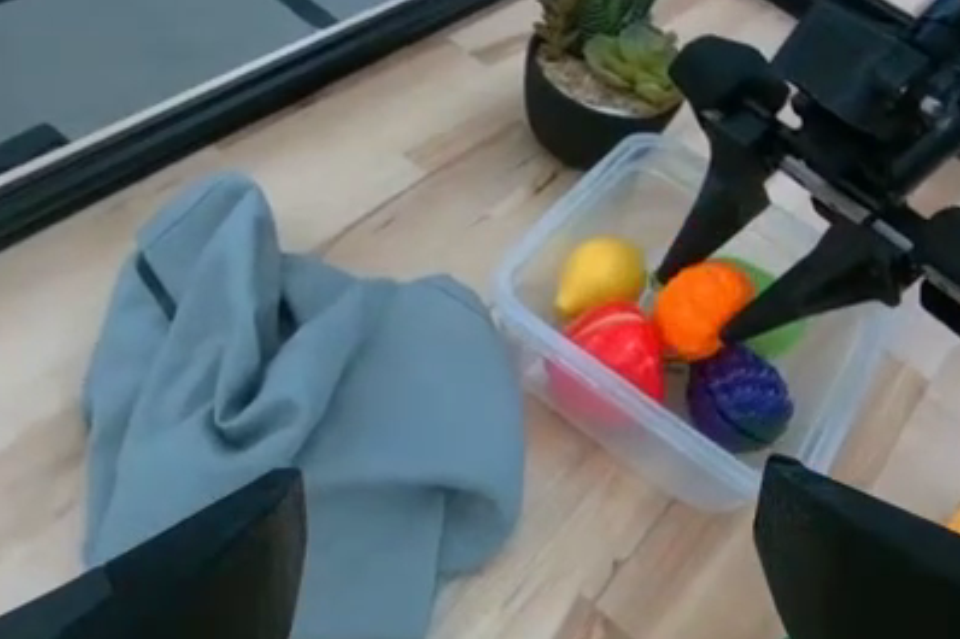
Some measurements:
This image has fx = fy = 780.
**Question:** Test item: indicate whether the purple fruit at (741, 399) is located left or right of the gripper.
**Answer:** Right

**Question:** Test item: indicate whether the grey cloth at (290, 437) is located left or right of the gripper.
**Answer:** Left

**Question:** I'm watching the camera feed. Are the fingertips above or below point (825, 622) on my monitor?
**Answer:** Above

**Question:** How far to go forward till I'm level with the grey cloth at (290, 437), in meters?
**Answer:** Approx. 0.165 meters

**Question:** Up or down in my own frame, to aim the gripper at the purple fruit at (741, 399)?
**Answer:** Down

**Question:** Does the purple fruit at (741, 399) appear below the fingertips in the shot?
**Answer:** No

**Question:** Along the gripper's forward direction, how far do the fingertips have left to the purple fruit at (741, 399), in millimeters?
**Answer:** Approx. 245 millimeters

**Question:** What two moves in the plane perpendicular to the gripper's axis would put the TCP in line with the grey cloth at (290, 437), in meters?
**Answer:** 0.071 meters to the left and 0.069 meters down

